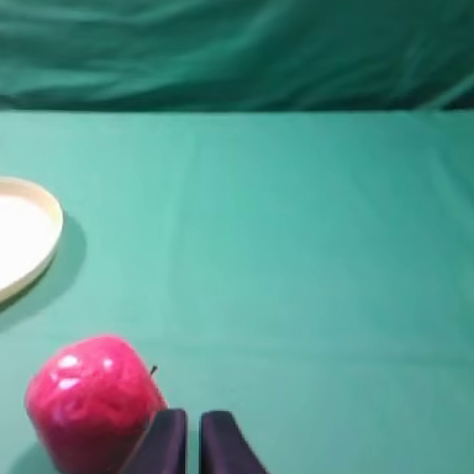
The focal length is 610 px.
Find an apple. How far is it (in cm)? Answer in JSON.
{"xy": [94, 398], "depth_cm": 31.3}
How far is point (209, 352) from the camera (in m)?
0.427
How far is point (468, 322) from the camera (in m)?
0.425
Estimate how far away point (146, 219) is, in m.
0.552
